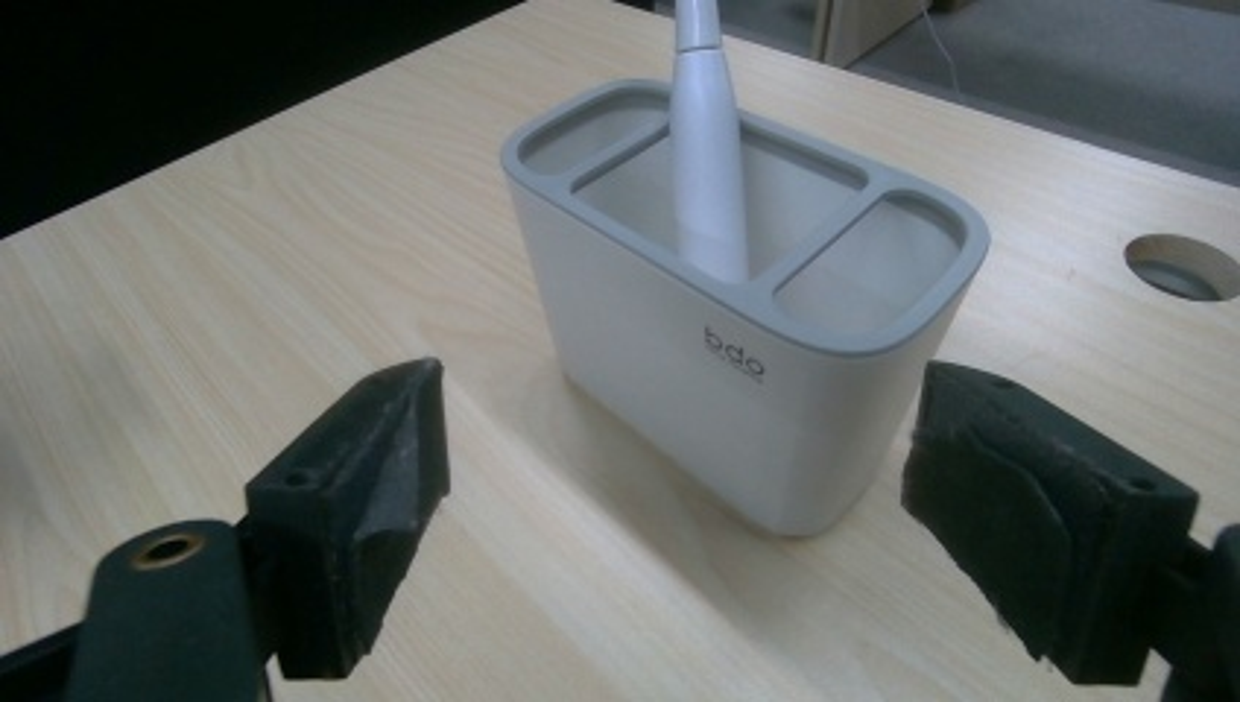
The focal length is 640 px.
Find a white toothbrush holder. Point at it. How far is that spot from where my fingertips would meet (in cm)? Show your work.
Where the fingertips would meet: pixel (668, 399), depth ≈ 11.2 cm
White toothbrush holder: pixel (738, 343), depth ≈ 16.7 cm
Ahead = object depth - fingertip depth = 16.7 - 11.2 = 5.5 cm
Right of the fingertips ≈ 2.3 cm
Down from the fingertips ≈ -1.1 cm
Total distance = √(ahead² + right² + down²) = √(5.5² + 2.3² + (-1.1)²) = 6.1 cm
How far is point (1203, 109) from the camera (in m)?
1.31
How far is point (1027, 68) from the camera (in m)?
1.46
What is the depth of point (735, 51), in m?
0.49
